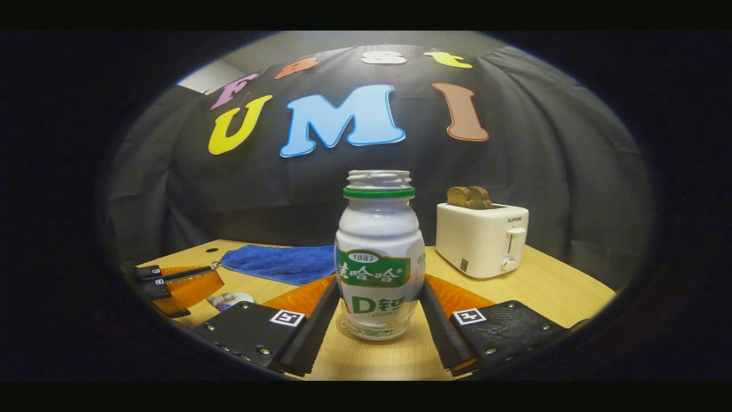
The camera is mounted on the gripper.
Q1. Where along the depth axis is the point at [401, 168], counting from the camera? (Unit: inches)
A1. 18.4 inches

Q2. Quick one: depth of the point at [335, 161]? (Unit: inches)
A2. 19.0 inches

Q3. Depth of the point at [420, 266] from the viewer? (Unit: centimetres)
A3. 11.2 centimetres

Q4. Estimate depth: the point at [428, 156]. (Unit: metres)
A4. 0.448 metres

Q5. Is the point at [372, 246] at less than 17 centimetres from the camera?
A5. yes

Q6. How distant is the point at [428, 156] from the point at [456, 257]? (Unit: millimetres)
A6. 301 millimetres

